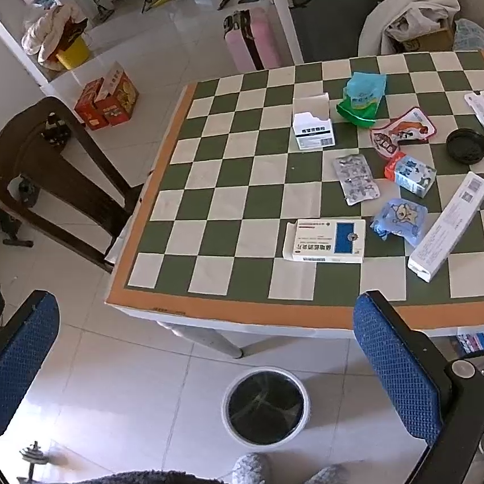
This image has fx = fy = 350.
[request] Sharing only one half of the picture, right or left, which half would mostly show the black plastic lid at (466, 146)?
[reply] right
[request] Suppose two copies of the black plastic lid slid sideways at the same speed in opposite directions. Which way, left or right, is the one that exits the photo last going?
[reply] left
